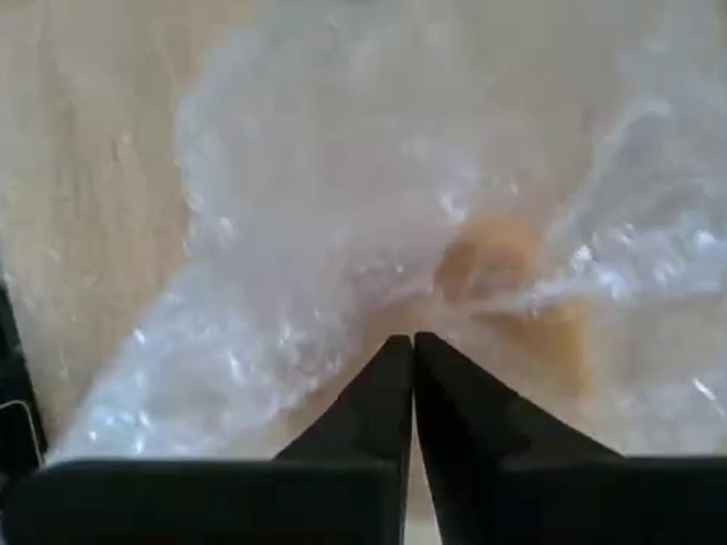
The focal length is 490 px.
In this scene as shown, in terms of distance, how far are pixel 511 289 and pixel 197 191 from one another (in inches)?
5.66

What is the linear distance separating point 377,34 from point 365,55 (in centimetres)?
1.1

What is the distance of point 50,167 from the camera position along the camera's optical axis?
8.93 inches

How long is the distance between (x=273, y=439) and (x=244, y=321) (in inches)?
2.05

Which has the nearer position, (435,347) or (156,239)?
(435,347)

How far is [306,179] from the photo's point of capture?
0.702 feet

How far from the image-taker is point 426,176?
0.689 feet

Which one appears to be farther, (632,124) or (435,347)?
(632,124)

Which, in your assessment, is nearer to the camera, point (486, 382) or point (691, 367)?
point (486, 382)

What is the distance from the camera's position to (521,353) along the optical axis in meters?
0.208

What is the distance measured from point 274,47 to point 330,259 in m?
0.097

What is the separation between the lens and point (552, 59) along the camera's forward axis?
8.37 inches

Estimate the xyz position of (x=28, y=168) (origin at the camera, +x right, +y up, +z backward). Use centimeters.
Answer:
(-15.4, 4.8, -22.7)

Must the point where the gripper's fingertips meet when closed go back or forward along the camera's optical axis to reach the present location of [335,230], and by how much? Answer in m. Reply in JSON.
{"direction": "forward", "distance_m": 0.101}

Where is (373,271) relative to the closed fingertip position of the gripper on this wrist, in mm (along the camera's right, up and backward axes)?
(-8, 19, -99)

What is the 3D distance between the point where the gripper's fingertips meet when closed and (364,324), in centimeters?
9.8

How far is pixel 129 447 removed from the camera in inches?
8.48

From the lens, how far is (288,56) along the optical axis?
0.705 ft

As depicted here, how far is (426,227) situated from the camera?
0.208 m

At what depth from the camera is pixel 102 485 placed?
0.034 m

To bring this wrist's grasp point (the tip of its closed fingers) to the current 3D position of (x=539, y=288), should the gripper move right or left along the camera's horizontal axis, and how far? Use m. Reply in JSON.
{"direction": "right", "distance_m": 0.062}

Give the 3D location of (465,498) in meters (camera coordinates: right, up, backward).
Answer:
(0.015, -0.032, -0.069)

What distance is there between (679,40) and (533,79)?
0.069m

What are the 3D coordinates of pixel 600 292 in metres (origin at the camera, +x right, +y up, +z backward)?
(0.101, -0.009, -0.207)

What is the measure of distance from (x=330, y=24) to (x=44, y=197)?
15.2 cm
